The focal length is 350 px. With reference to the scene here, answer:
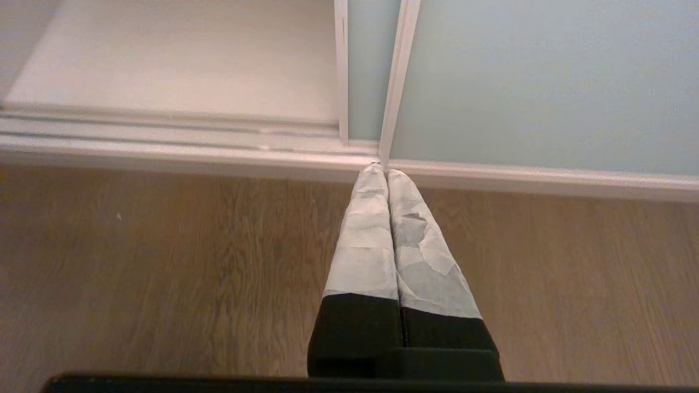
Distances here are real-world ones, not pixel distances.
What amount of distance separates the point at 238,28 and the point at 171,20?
17.1cm

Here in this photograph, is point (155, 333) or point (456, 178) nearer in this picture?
point (155, 333)

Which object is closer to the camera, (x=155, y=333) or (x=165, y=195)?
(x=155, y=333)

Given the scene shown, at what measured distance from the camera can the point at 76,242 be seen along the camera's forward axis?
715 mm

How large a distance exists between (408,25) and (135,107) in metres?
0.644

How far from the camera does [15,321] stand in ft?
2.136

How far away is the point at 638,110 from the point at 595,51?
0.594 feet

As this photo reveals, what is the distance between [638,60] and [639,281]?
1.721 ft

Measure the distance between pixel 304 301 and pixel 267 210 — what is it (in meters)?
0.211

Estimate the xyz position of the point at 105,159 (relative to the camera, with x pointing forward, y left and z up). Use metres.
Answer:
(0.757, 0.538, 0.084)

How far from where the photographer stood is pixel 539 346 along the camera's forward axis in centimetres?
67.8

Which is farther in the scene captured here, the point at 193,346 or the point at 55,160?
the point at 55,160

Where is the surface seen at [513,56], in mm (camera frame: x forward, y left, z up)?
(450, -212, 184)

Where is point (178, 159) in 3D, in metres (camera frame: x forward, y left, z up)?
(0.743, 0.368, 0.082)

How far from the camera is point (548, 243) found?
75.9 cm

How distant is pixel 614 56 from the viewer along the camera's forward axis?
444mm

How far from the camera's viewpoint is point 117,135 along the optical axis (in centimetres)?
73.8

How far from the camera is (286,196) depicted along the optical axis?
774 millimetres

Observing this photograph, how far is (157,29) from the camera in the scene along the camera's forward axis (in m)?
0.848

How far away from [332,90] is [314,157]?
6.84 inches

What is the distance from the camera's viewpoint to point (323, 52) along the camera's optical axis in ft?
2.757
